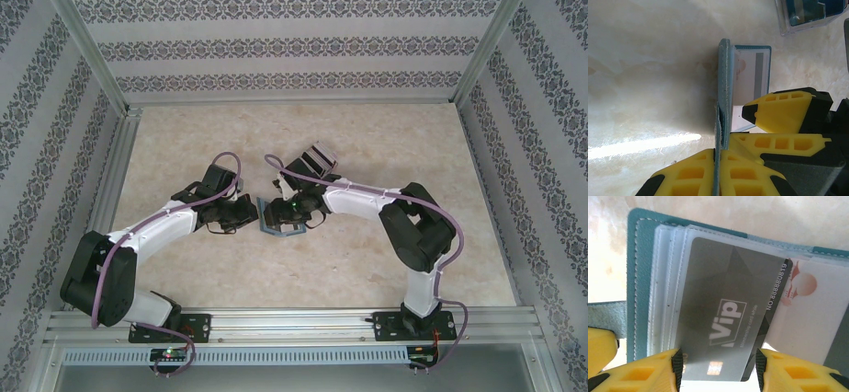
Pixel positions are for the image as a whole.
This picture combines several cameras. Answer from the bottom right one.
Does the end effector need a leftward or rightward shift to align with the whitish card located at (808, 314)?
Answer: right
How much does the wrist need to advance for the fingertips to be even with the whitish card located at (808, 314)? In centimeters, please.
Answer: 0.5 centimeters
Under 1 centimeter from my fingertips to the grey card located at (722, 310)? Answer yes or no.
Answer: no
